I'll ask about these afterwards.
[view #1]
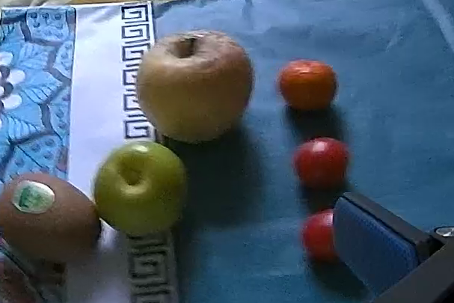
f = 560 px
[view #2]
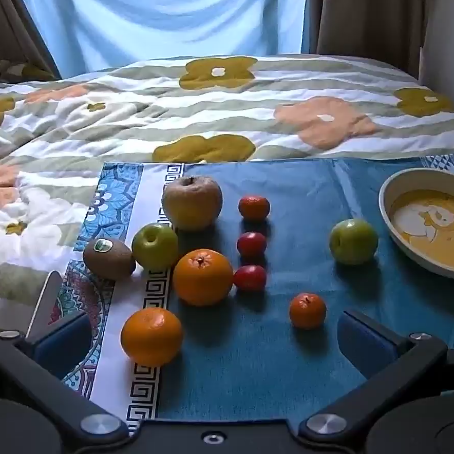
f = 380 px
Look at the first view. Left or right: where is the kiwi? left
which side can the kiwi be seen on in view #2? left
